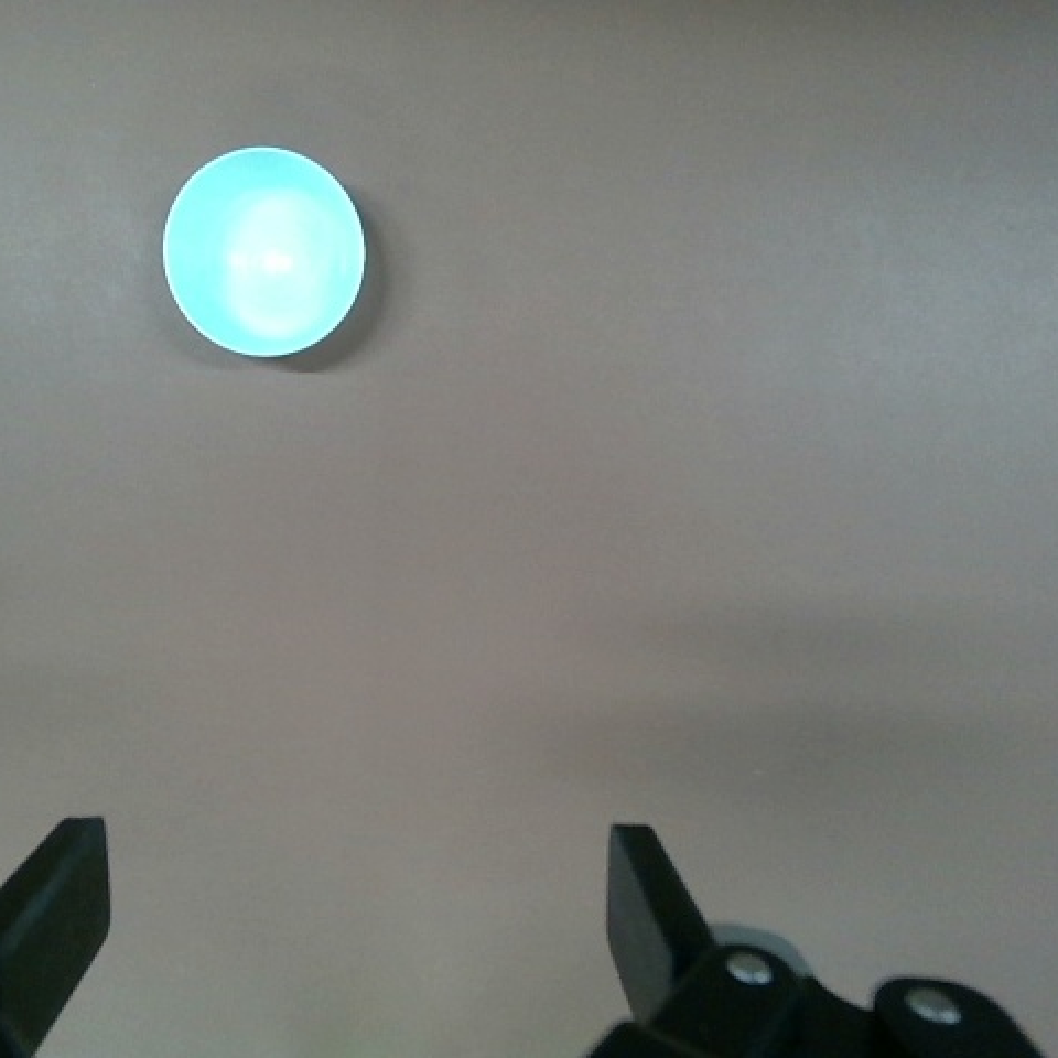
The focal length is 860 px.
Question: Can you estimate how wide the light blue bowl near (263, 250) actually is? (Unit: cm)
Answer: ~12.5cm

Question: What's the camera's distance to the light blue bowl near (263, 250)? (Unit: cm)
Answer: ~53.5cm

